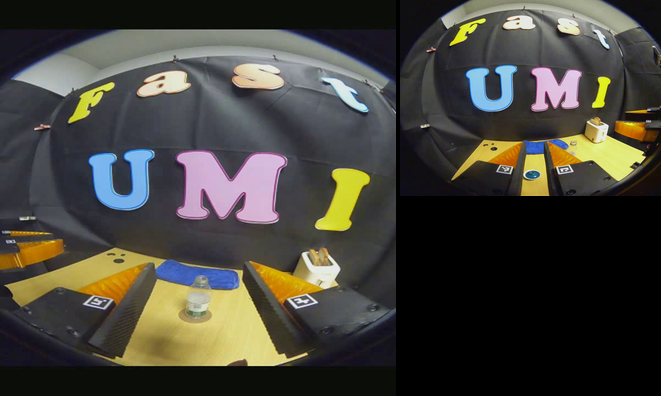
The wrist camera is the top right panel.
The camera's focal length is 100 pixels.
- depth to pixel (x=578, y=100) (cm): 59
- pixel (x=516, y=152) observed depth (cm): 10
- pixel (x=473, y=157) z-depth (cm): 41
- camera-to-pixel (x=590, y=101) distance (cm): 60
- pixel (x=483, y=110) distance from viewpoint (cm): 53
